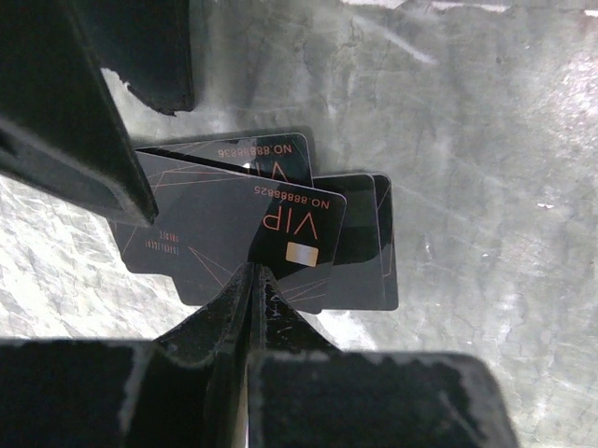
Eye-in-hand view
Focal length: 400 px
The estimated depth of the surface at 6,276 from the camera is 20 cm.
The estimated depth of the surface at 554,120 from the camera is 11 cm.
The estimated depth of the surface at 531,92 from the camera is 11 cm.
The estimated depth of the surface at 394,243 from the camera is 14 cm.
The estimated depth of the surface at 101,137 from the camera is 7 cm.
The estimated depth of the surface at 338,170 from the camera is 13 cm.
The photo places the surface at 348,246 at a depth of 14 cm.
